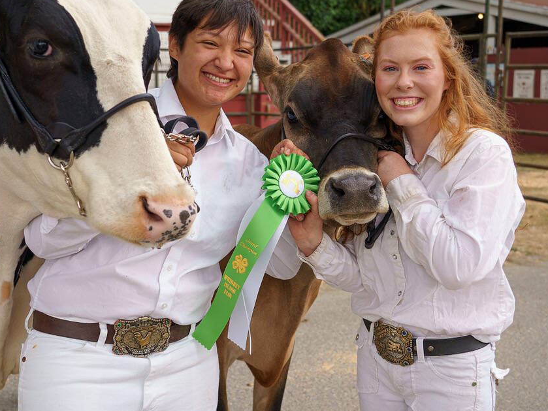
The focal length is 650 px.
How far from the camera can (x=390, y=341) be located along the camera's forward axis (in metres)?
2.03

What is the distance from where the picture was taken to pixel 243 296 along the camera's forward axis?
2018 mm

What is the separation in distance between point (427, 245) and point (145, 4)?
12.5 metres

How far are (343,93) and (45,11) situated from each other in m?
1.15

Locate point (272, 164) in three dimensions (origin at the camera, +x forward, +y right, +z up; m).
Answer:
(1.99, -0.01, 0.12)

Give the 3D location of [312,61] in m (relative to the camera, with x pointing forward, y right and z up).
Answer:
(2.52, 0.15, 0.56)

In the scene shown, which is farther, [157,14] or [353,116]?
[157,14]

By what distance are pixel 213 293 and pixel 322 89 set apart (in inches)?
33.4

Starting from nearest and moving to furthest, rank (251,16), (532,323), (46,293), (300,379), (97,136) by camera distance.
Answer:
(97,136), (46,293), (251,16), (300,379), (532,323)

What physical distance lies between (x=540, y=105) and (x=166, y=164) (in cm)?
1679

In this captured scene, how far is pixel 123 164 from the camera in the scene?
4.84 feet

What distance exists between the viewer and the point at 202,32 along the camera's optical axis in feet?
6.87

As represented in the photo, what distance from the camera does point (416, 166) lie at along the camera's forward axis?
217 cm

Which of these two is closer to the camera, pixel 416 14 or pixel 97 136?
pixel 97 136

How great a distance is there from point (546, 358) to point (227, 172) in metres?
3.27

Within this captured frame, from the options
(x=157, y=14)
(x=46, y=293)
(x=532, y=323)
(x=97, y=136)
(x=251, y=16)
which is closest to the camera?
(x=97, y=136)

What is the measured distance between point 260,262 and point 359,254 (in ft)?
1.18

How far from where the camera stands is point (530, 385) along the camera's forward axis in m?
4.05

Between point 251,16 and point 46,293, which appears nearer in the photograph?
point 46,293

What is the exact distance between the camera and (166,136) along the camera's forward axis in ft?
5.46

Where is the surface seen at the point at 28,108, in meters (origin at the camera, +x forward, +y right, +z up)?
(1.65, -0.64, 0.25)

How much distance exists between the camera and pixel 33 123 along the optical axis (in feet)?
5.30

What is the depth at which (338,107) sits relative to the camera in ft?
7.71
